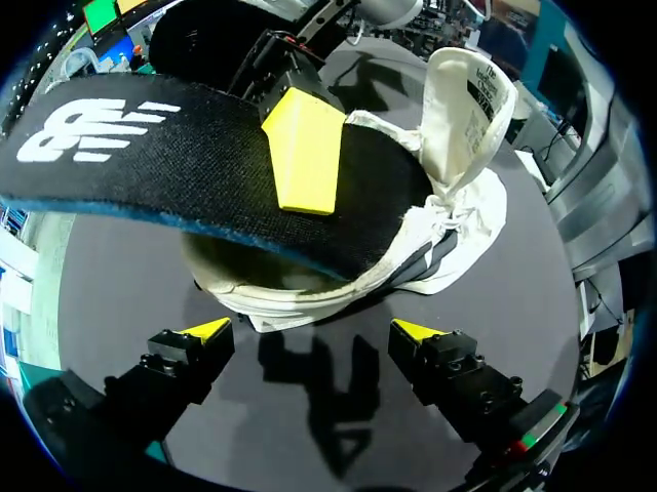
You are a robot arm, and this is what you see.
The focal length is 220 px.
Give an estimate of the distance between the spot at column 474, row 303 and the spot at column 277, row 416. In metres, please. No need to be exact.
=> 0.21 metres
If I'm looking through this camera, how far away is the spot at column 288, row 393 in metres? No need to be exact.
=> 0.15 metres
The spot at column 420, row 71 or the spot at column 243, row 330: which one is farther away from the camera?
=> The spot at column 420, row 71
